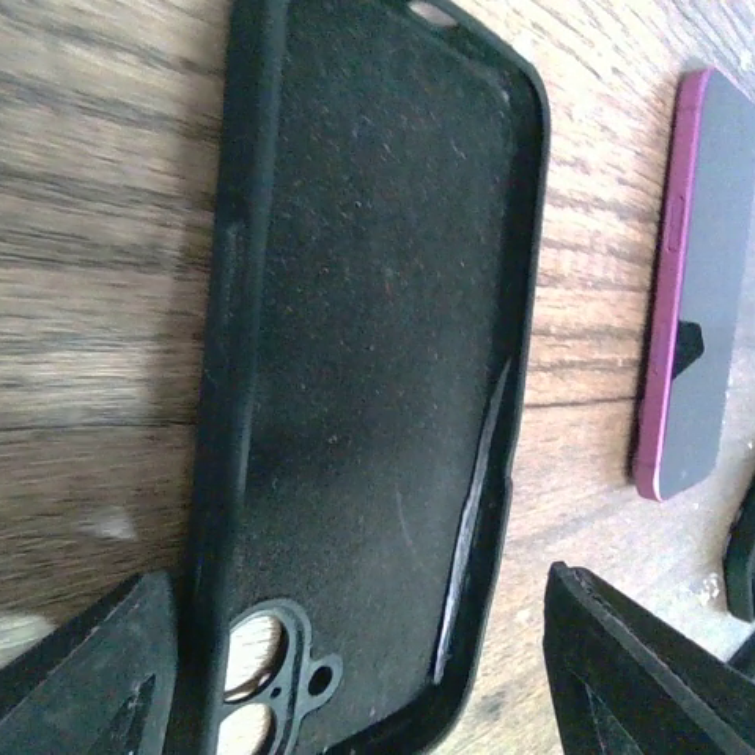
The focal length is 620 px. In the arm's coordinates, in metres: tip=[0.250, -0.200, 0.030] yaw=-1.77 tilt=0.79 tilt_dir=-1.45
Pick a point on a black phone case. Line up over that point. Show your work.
Black phone case: pixel (383, 156)
Spot straight below the gripper: (285, 565)
Offset right in the image ≈ 0.023 m
Offset up in the image ≈ 0.070 m
Image right, in the arm's axes = (cos(yaw), sin(yaw)) = (cos(-1.77), sin(-1.77)) = (-0.198, -0.980)
Image up, in the arm's axes = (-sin(yaw), cos(yaw)) = (0.980, -0.198)
Move = offset right * image right + offset up * image up = 0.023 * (-0.198, -0.980) + 0.070 * (0.980, -0.198) = (0.064, -0.036) m
Goal = tip + move = (0.250, -0.200) + (0.064, -0.036) = (0.314, -0.236) m
Length of the move = sqrt(0.064^2 + (-0.036)^2) = 0.073 m
Lined up already (within 0.02 m)? 0.073 >= 0.02, so no
